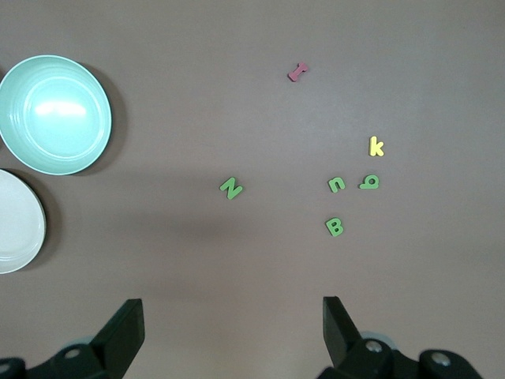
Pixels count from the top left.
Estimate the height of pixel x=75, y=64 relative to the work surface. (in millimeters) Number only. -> 30
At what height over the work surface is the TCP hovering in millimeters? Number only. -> 390
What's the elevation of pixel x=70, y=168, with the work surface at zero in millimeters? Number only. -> 21
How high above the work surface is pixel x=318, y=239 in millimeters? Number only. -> 0
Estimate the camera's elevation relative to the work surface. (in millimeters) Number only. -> 542
